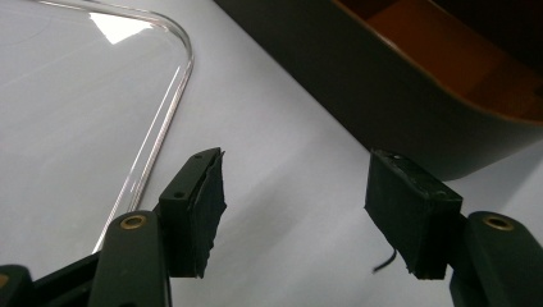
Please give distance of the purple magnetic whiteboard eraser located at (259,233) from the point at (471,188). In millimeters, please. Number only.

Purple magnetic whiteboard eraser not found.

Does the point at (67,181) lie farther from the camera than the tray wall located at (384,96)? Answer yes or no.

Yes.

